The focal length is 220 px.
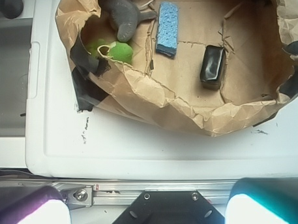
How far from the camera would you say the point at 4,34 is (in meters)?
0.314

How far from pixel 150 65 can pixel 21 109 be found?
195mm

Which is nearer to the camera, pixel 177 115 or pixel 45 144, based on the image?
pixel 177 115

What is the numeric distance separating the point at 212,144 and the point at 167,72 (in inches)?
4.48

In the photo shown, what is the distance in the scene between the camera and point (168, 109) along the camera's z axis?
0.177 m

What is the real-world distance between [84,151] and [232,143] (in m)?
0.197

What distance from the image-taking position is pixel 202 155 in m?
0.283

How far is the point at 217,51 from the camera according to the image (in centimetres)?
25.9

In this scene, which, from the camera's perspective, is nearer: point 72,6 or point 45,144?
point 72,6

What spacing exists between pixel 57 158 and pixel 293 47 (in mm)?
294

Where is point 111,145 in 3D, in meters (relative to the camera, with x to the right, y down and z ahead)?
(-0.050, 0.044, 0.283)

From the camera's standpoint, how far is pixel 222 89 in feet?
0.968

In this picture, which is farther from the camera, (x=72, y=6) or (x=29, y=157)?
(x=29, y=157)

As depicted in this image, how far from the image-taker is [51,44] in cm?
30.2

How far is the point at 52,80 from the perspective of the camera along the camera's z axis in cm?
29.5

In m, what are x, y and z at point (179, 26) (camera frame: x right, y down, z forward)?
(0.043, -0.120, 0.309)

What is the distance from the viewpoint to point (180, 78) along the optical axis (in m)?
0.298
